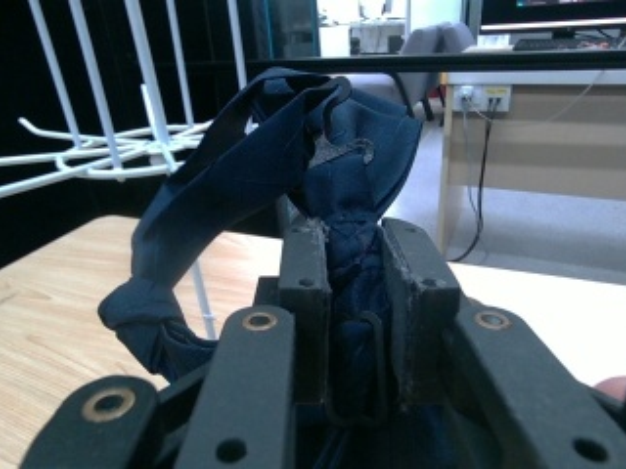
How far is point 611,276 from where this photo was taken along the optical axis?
1454mm

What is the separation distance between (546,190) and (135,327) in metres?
1.492

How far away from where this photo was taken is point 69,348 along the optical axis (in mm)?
394

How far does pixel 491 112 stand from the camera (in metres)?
1.311

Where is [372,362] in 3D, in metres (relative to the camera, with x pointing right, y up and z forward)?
(0.013, -0.028, 0.092)

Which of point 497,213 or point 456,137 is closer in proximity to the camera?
point 456,137

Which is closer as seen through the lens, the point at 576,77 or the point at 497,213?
the point at 576,77

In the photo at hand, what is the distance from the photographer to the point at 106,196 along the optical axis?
1.422m

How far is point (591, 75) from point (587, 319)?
1.077 meters

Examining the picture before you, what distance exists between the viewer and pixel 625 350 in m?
0.336

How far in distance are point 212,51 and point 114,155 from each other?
119.7cm

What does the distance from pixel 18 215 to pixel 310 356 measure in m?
1.356

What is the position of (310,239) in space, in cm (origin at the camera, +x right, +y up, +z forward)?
(-0.1, -0.1, 9.8)

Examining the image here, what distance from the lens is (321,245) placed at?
0.312ft

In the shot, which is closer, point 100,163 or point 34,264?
point 100,163

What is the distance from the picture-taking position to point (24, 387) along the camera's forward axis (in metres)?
0.354

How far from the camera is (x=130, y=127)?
1.389 metres
